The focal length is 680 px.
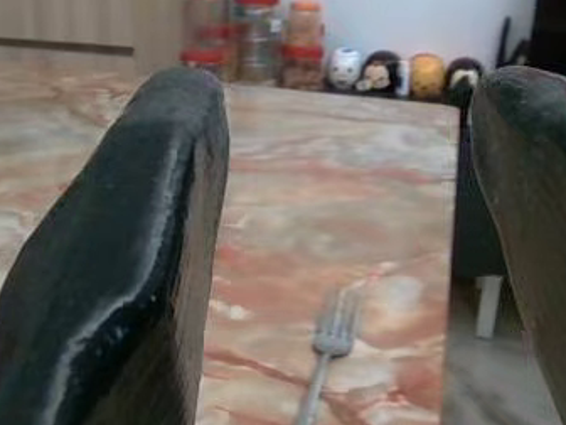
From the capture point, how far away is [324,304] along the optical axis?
1.428 feet

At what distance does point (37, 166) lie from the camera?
0.656 meters

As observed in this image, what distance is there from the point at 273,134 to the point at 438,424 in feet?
1.688

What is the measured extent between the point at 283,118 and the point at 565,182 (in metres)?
0.820

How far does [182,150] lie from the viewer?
0.068 metres

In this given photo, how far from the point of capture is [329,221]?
557mm

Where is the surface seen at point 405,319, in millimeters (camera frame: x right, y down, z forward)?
(73, 64, 422)

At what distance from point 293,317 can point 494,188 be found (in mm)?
333

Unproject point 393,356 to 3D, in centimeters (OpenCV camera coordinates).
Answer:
(6.0, 7.9, 38.7)

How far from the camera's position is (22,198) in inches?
22.57

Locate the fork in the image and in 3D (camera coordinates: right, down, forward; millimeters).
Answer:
[317,385], at (17, 88, 359)

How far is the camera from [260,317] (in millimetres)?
417

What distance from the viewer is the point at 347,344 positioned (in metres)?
0.392

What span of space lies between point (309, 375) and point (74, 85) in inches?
31.33

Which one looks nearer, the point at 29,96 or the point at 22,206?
the point at 22,206

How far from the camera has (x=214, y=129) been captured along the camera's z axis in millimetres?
79

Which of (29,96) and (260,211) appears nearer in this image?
(260,211)
